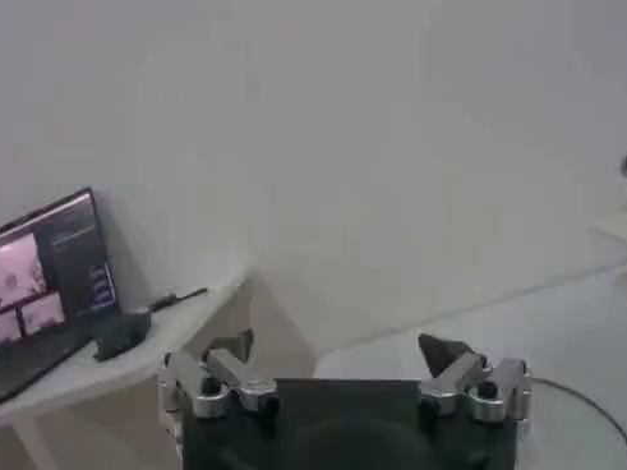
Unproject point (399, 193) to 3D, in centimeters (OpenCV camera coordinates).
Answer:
(14.1, -6.8, 69.3)

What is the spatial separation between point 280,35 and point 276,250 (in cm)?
35.9

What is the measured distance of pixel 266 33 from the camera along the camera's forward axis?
66.6 centimetres

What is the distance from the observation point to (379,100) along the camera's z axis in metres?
0.660

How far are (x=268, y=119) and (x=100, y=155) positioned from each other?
0.331 m

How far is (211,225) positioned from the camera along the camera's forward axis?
2.537 feet

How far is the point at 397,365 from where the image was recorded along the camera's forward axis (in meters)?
0.656

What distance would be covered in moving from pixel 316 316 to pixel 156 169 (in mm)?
396

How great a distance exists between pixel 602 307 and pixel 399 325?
1.022ft

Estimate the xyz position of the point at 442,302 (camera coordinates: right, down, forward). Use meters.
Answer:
(0.224, 0.116, 0.729)

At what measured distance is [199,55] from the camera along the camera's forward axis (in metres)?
0.696

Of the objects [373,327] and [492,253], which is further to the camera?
[373,327]

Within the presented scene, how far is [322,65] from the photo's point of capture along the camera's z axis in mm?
663

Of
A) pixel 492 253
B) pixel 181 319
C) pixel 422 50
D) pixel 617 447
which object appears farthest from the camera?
pixel 492 253

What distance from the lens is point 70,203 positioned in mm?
794

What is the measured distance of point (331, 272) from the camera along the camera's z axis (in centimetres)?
75.5

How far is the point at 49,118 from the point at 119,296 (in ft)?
1.164

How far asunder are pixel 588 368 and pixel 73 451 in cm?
106.0

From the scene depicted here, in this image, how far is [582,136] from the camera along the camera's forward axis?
616 millimetres

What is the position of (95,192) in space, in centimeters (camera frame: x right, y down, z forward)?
(-41.3, -8.1, 79.7)

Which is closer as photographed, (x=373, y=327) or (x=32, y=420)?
(x=373, y=327)

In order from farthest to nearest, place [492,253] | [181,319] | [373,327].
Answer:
[373,327] → [492,253] → [181,319]

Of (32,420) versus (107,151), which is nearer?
(107,151)
